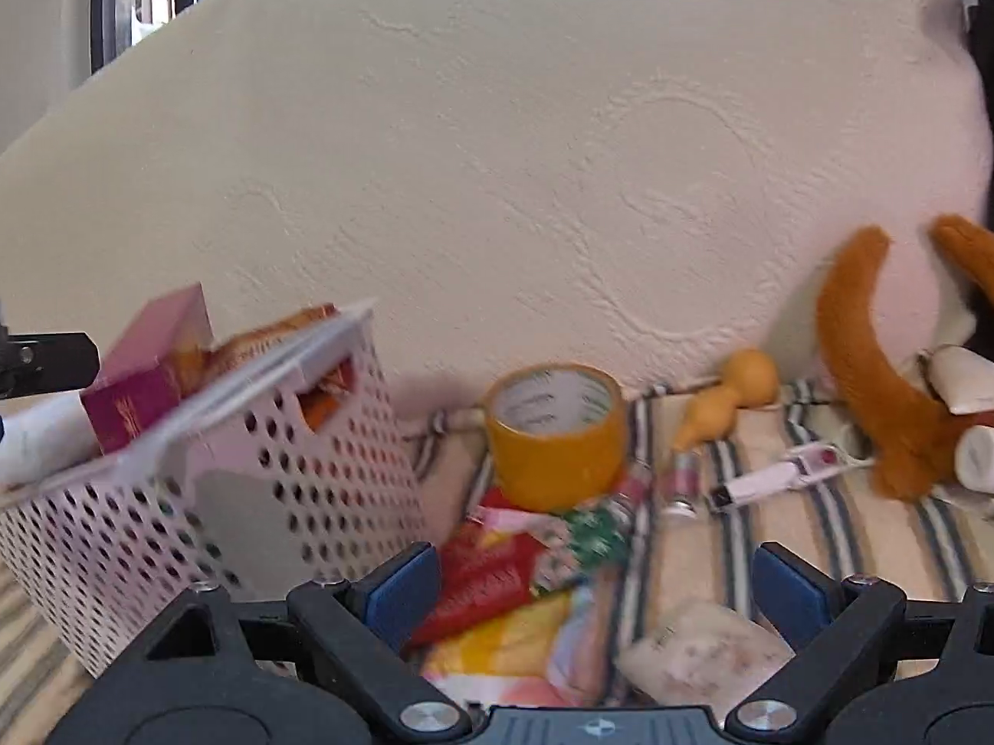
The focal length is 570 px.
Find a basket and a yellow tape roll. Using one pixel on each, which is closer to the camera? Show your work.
Basket: pixel (224, 498), depth ≈ 18.2 cm
Yellow tape roll: pixel (556, 438), depth ≈ 32.9 cm
Depths: 18.2 < 32.9
Answer: basket
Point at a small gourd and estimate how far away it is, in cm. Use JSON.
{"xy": [726, 394], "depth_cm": 38.0}
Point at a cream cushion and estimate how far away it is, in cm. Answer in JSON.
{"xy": [583, 145], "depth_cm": 37.0}
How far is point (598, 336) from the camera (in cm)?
41.3
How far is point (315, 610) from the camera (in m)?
0.078
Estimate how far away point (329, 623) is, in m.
0.075
